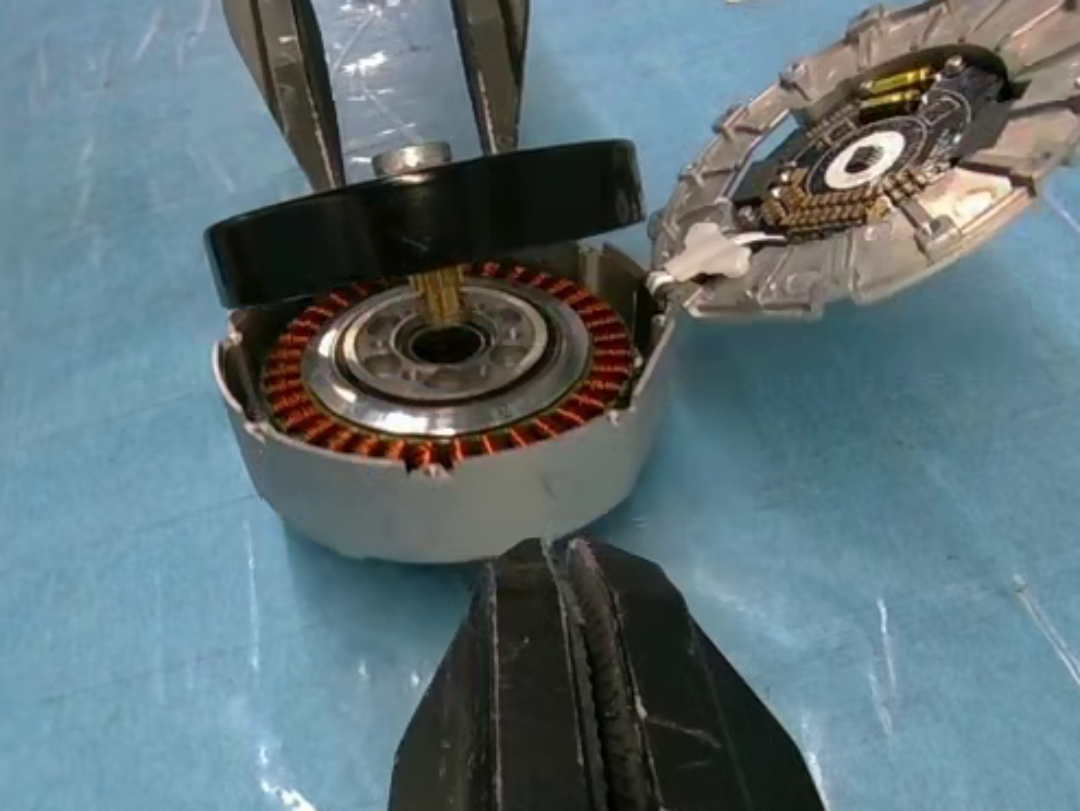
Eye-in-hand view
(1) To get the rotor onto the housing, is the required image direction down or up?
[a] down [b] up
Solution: a
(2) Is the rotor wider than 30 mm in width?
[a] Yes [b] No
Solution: b
